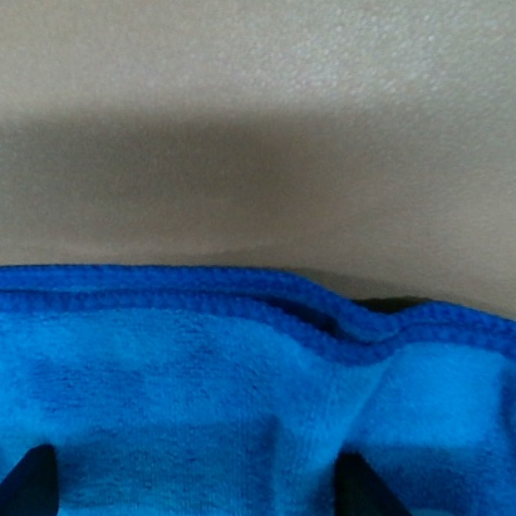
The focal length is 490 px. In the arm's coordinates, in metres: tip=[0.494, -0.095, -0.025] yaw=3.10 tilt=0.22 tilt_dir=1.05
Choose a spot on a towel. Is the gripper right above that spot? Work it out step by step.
Towel: at (198, 396)
Spot straight below the gripper: (197, 456)
Error right in the picture ~ 0.005 m
Error up in the picture ~ 0.035 m
Picture right, in the arm's axes = (cos(yaw), sin(yaw)) = (cos(3.10), sin(3.10)) = (-0.999, 0.042)
Picture up, in the arm's axes = (-sin(yaw), cos(yaw)) = (-0.042, -0.999)
Move = error right * picture right + error up * picture up = 0.005 * (-0.999, 0.042) + 0.035 * (-0.042, -0.999) = (-0.006, -0.035) m
New position = tip + move = (0.494, -0.095) + (-0.006, -0.035) = (0.488, -0.130) m
Distance to move = sqrt((-0.006)**2 + (-0.035)**2) = 0.036 m
Lined up (within 0.02 m)? 0.036 >= 0.02, so no
